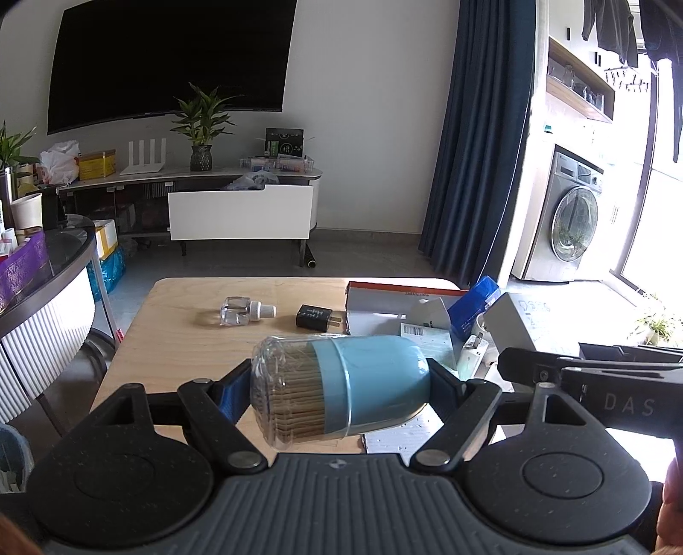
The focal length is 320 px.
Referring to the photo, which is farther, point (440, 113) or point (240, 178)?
point (440, 113)

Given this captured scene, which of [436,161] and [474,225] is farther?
[436,161]

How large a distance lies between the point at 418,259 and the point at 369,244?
0.300 metres

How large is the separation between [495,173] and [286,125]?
1031 mm

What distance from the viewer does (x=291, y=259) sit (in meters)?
1.547

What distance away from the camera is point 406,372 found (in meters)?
0.119

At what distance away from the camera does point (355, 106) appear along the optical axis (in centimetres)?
144.9

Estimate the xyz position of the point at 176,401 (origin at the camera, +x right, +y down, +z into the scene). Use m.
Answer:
(-0.051, 0.034, 0.086)

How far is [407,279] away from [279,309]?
0.269 m

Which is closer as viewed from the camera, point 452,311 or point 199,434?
point 199,434

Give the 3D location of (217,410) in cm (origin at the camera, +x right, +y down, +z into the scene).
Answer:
(-3.4, 3.3, 7.9)

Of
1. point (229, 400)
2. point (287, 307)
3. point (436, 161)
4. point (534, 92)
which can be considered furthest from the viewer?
point (436, 161)

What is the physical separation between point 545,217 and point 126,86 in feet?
7.660

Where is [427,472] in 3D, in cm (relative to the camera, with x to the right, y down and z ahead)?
(1.8, 3.7, 5.7)

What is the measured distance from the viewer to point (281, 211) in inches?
48.62

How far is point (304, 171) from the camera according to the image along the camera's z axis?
1.351 meters

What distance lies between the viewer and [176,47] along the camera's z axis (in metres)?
1.033

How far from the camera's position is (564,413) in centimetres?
7.3

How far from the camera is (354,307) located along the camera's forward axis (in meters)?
0.484

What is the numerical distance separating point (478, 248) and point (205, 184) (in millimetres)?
1242

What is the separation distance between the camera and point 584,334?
4.164 feet

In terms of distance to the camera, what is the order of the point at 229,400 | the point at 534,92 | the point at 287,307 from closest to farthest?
the point at 229,400, the point at 287,307, the point at 534,92

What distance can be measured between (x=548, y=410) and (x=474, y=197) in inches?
57.56
